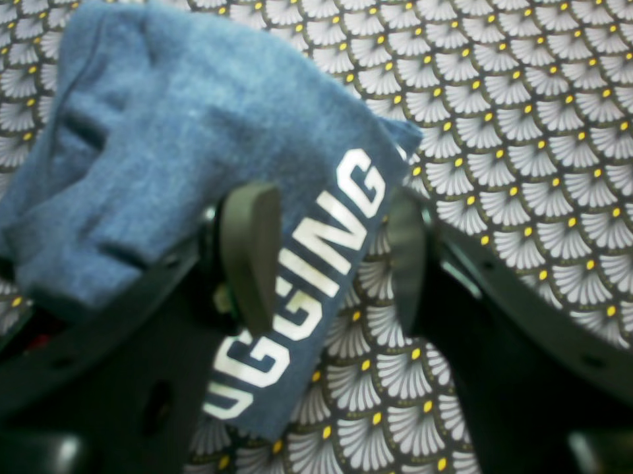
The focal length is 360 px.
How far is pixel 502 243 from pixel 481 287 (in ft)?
0.514

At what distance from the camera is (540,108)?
234 millimetres

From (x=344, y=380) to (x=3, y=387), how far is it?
0.523 ft

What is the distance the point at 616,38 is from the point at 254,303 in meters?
0.322

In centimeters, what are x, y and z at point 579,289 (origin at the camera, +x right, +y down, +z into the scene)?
(14.9, 3.0, 19.7)

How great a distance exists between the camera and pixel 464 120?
235mm

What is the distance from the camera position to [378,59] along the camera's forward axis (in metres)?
0.254

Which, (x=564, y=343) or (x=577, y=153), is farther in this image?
(x=577, y=153)

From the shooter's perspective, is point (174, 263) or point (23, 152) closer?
point (174, 263)

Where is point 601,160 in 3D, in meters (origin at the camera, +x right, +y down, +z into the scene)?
(0.181, -0.048, 0.220)

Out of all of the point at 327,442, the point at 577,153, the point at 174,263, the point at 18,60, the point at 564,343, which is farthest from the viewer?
the point at 18,60

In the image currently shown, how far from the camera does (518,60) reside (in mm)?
247

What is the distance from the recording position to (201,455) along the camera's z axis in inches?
7.21

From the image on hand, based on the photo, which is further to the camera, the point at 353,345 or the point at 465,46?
the point at 465,46

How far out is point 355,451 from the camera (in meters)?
0.179

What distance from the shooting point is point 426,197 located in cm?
21.9

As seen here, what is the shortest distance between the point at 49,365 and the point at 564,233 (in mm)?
242

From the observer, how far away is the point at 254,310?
0.094 m

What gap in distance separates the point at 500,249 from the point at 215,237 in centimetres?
18.0

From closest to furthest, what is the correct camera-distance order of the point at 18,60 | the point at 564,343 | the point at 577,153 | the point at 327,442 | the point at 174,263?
the point at 564,343
the point at 174,263
the point at 327,442
the point at 577,153
the point at 18,60

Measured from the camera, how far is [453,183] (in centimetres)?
22.2

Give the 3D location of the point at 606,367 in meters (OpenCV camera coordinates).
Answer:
(0.043, 0.019, 0.051)

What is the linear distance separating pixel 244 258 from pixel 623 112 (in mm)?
278
